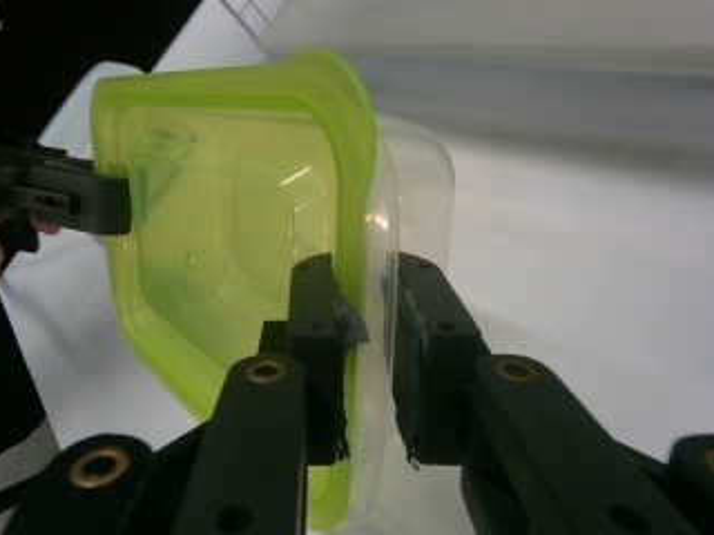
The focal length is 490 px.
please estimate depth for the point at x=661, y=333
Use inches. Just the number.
6

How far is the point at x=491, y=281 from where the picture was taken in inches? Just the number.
8

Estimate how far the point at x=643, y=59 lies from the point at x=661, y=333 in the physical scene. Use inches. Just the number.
4

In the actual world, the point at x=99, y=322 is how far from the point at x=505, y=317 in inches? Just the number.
11

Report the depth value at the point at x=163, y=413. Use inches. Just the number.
10

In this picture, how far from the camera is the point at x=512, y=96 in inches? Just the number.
9

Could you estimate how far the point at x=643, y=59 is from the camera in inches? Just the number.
7

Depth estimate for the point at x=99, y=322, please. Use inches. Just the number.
13

